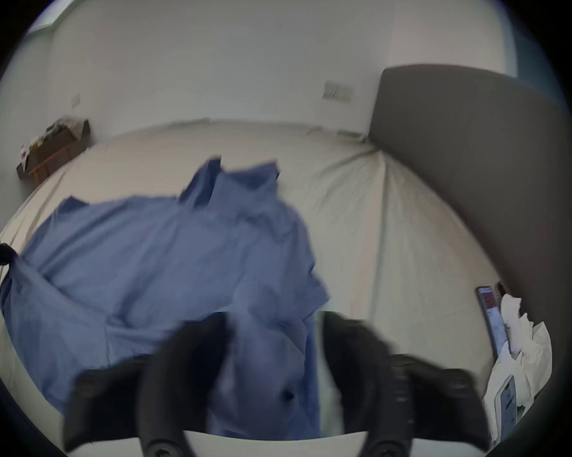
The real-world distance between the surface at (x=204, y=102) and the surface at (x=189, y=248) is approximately 114.8 cm.
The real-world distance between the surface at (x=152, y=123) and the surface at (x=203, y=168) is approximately 120.5 cm.
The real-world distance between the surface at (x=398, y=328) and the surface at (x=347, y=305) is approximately 7.2 cm.
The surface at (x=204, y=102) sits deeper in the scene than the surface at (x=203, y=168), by 60.4 cm.
